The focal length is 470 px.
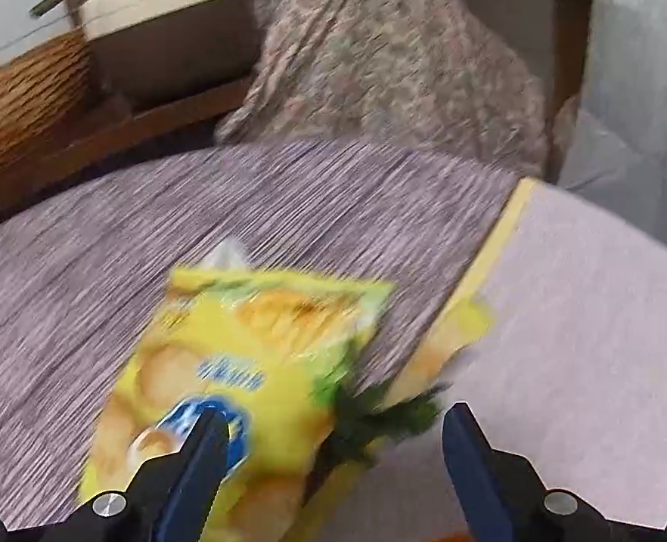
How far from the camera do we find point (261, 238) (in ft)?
0.909

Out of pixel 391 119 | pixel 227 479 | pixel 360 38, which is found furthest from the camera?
pixel 391 119

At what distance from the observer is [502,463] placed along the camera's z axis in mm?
86

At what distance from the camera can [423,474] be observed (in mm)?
155

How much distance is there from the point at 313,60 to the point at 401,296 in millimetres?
487

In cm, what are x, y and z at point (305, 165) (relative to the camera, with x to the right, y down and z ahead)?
(-2.0, -7.7, 33.6)

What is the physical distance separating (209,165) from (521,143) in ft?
2.159

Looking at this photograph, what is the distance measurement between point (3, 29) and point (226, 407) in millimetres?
1031

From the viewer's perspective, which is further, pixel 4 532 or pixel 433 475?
pixel 433 475

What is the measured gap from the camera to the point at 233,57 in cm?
56.1

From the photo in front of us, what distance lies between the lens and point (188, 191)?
0.339 metres

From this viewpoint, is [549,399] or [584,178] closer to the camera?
[549,399]

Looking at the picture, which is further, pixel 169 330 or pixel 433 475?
pixel 169 330

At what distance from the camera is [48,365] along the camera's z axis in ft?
0.732

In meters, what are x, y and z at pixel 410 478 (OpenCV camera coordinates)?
(0.028, 0.075, 0.154)

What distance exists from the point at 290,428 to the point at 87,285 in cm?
19.7

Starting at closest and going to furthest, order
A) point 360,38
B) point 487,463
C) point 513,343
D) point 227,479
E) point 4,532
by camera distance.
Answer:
1. point 4,532
2. point 487,463
3. point 227,479
4. point 513,343
5. point 360,38

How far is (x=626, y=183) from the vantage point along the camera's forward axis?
0.553m

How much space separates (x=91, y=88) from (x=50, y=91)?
0.305ft

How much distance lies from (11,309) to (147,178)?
0.530ft

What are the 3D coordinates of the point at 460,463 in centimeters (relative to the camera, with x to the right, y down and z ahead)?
(3.0, 4.4, 9.8)

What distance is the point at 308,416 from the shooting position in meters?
0.151

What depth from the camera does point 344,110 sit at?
65.2cm
